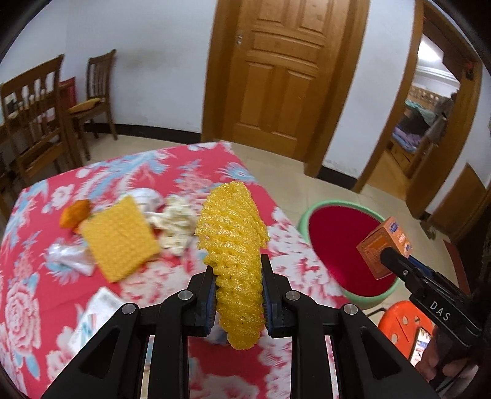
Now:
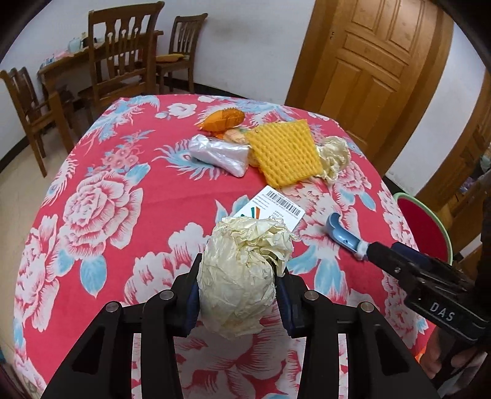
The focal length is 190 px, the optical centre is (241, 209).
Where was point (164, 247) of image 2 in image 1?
[56, 347]
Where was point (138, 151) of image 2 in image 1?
[31, 259]
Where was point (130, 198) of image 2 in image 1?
[32, 307]
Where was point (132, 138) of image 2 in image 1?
[28, 244]
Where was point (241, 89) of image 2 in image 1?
[159, 120]
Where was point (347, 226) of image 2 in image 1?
hidden
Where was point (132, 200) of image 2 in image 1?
[34, 310]
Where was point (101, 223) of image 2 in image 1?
[24, 329]
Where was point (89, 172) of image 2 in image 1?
[9, 284]
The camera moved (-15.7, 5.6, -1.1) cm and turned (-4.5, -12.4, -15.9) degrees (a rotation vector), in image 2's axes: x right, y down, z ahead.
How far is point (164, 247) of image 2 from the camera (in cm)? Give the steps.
Same point in image 1: (56, 347)
Lens distortion: too large to triangulate
Estimated depth: about 15.7 cm
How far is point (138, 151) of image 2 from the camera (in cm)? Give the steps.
Same point in image 1: (31, 259)
Lens distortion: too large to triangulate
Estimated depth: about 22.6 cm
